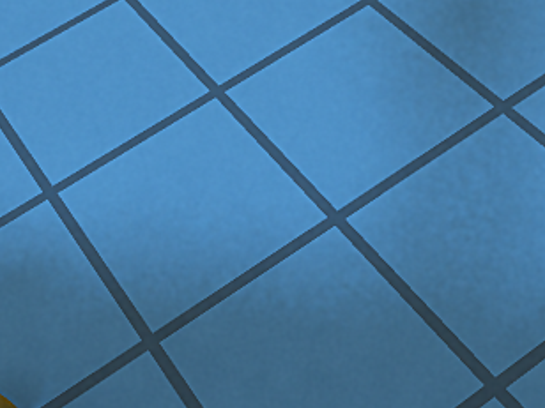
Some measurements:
1. Depth to the point at (x=89, y=15), please. Measure in inches.
8.9 in.
2. From the point at (x=7, y=345), how far is the point at (x=450, y=251) (inches)?
3.7 in.
3. Guess how far the point at (x=450, y=251) is from the lens. Measure in inches.
6.9 in.
4. depth of the point at (x=7, y=345)
Measure in inches.
6.8 in.
